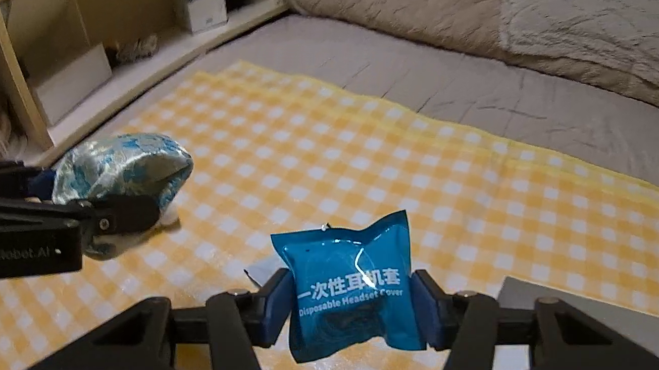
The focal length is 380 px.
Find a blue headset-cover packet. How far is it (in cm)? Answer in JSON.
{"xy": [351, 276], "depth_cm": 13.4}
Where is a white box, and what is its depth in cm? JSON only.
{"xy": [199, 8], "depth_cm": 71.7}
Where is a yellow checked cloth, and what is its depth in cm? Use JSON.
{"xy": [286, 151], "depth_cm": 48.3}
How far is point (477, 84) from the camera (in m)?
0.628
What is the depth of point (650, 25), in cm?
55.7
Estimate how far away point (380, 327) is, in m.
0.134
